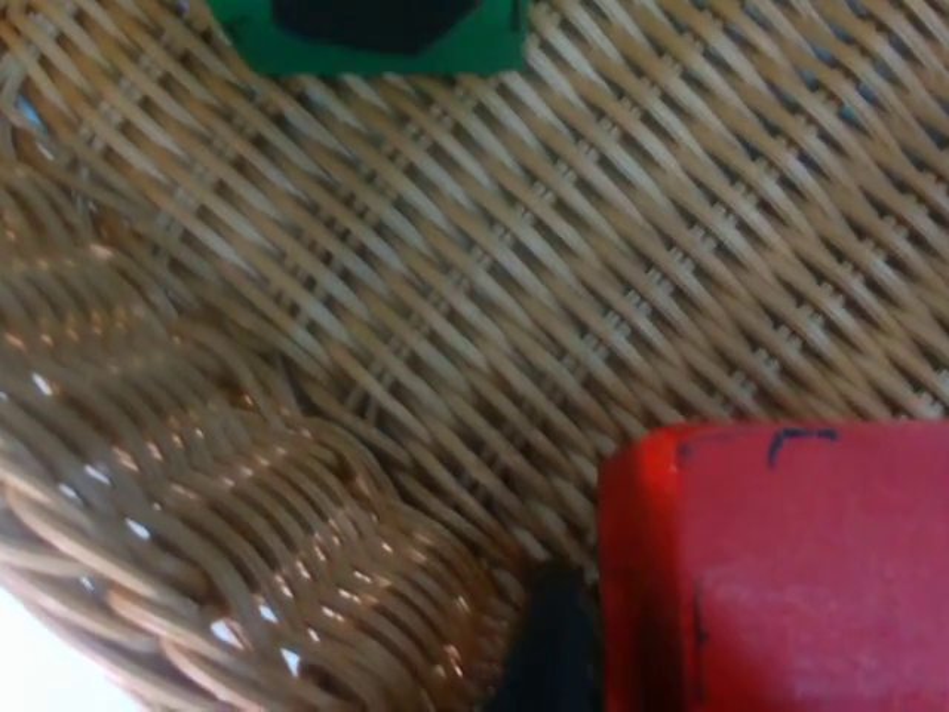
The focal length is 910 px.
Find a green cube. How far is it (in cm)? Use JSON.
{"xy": [371, 39], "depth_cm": 12.6}
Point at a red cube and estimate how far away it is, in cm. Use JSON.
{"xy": [788, 571], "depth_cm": 10.4}
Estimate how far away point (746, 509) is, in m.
0.10
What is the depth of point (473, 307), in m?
0.16
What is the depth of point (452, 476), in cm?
16.1
